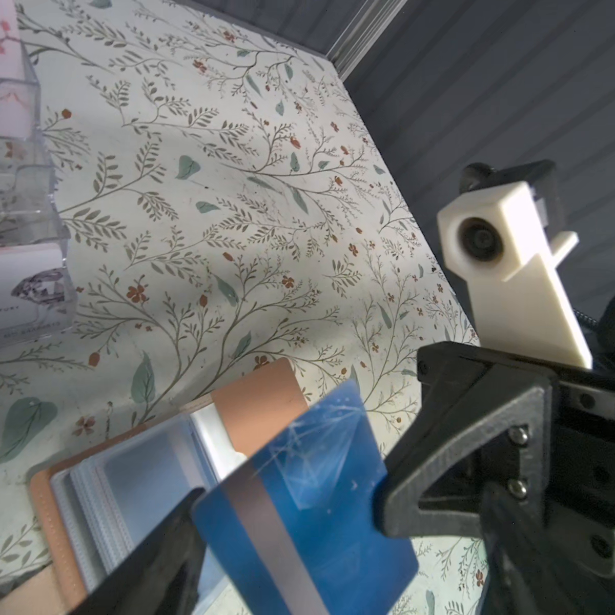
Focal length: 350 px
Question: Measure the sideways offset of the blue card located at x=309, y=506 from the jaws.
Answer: About 0.4 inches left, I think.

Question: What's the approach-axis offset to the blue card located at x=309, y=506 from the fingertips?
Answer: It's 0.2 inches.

